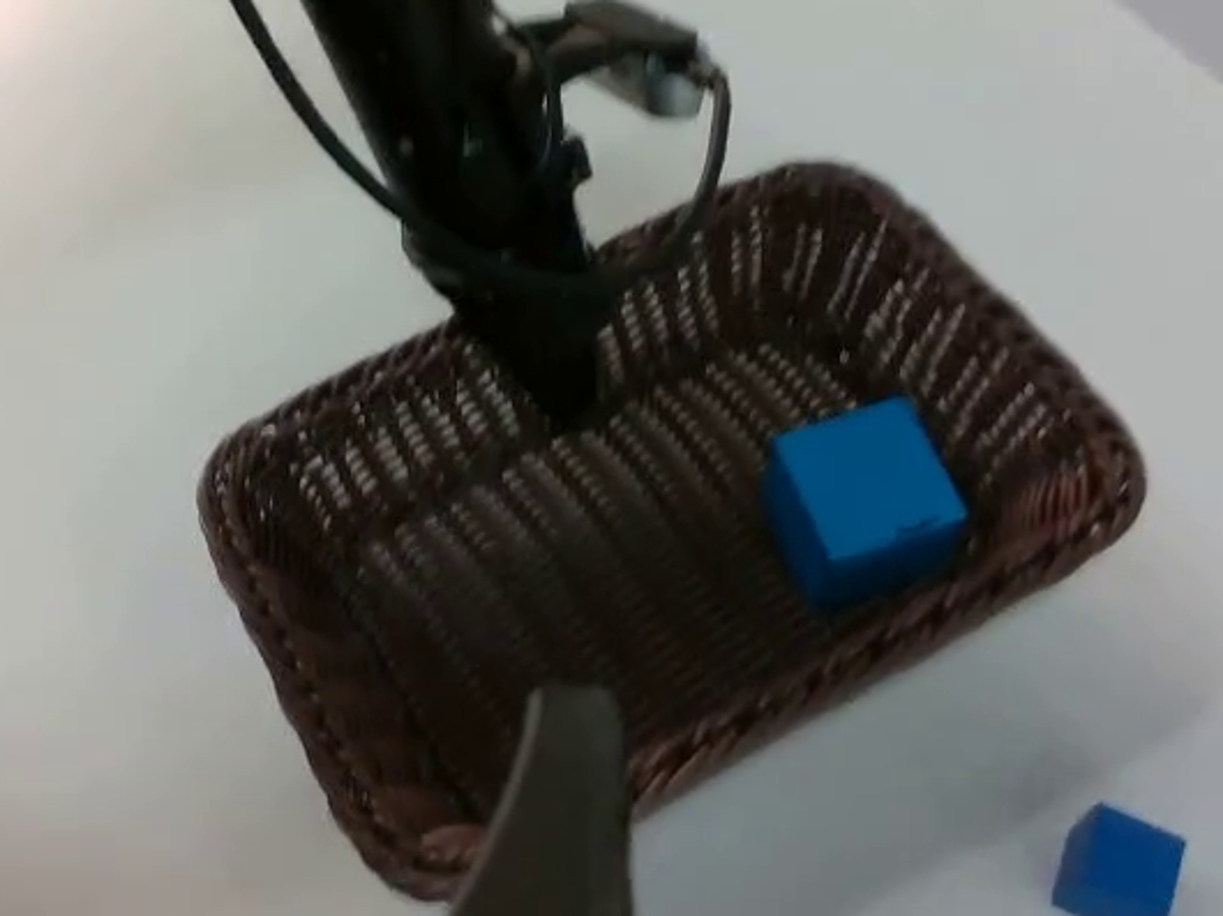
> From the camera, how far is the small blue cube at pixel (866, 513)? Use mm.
493 mm.
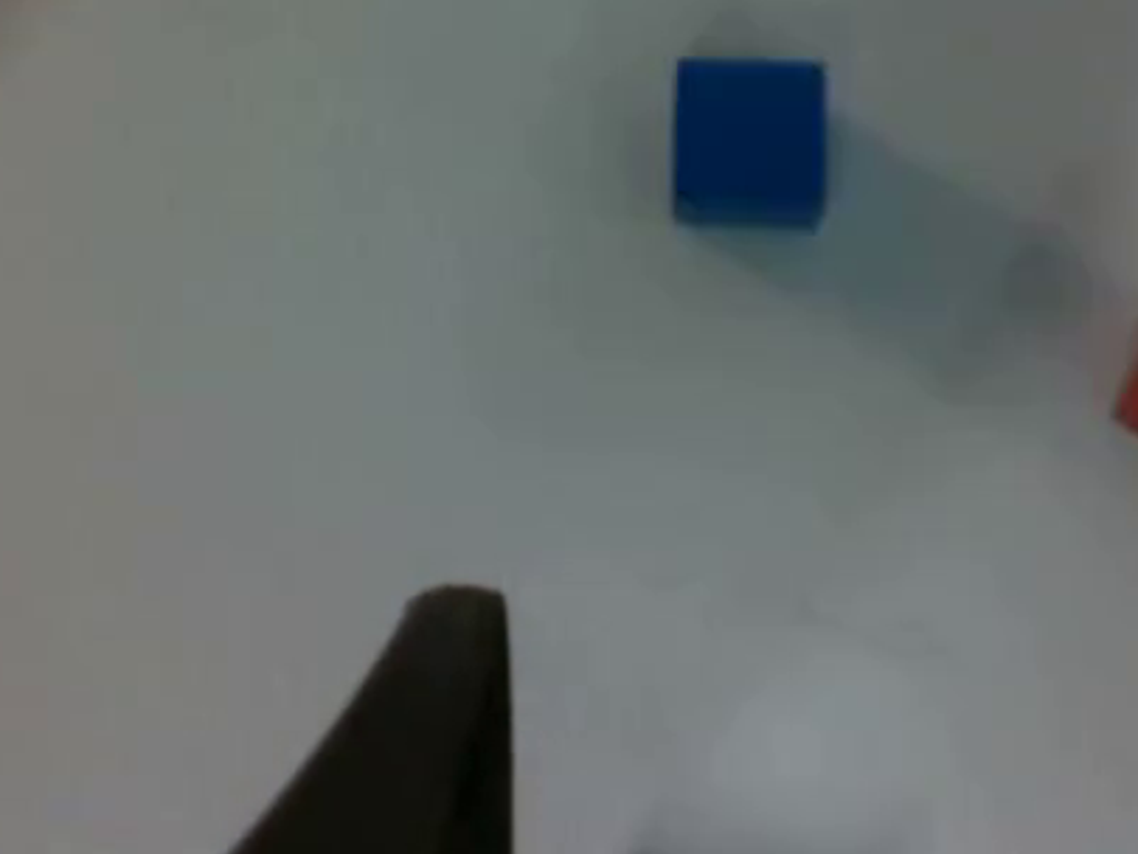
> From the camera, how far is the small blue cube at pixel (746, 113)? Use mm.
321 mm.
